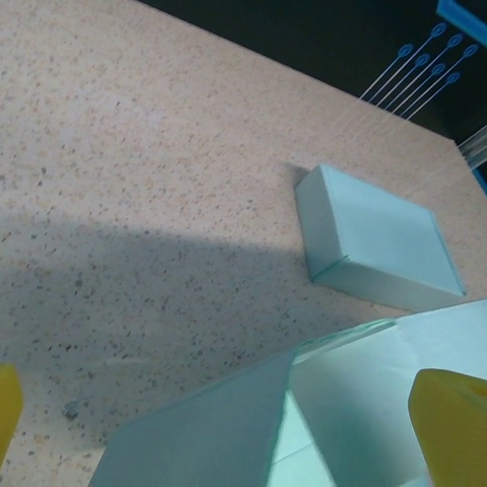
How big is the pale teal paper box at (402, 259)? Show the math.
Actual size: about 16.6 cm
Opposite edges: (299, 214), (462, 285)
Apparent size = sqrt((462 - 299)^2 + (285 - 214)^2) = 178 px
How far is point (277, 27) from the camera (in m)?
0.48
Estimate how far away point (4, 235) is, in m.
0.23
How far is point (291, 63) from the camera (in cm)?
52.6
